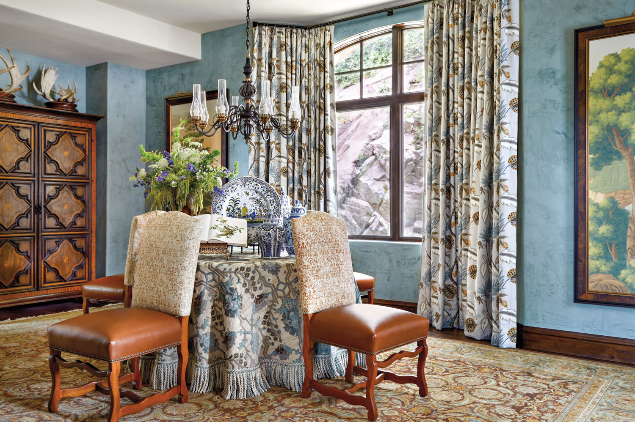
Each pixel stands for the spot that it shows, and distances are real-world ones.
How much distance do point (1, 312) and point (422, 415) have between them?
15.7 feet

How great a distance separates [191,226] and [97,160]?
428 cm

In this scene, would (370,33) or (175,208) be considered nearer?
(175,208)

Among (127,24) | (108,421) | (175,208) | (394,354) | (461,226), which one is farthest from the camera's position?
(127,24)

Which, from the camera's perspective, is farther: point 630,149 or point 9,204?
point 9,204

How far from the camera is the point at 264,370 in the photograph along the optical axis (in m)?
3.00

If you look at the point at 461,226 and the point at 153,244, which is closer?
the point at 153,244

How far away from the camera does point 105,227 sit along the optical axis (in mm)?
6188

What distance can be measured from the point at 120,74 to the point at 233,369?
15.9ft

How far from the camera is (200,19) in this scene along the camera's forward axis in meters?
5.44

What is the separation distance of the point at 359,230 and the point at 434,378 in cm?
248

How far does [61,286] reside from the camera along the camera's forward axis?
5742 millimetres

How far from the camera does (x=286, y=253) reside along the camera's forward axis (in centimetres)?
354

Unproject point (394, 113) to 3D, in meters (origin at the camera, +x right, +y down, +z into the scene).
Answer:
(0.82, -1.04, 5.20)

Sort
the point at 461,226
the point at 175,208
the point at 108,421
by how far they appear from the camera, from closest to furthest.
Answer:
the point at 108,421 < the point at 175,208 < the point at 461,226

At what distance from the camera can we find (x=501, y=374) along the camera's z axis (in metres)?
3.24

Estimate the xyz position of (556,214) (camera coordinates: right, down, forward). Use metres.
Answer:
(1.85, 0.02, 3.77)

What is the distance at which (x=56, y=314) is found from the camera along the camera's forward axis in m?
5.05

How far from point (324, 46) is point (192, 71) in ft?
5.83

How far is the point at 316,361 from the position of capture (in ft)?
10.2

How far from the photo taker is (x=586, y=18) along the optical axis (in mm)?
3654

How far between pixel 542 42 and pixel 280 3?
254 cm

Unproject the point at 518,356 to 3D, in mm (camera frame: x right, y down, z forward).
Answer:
(1509, 1093, 3656)
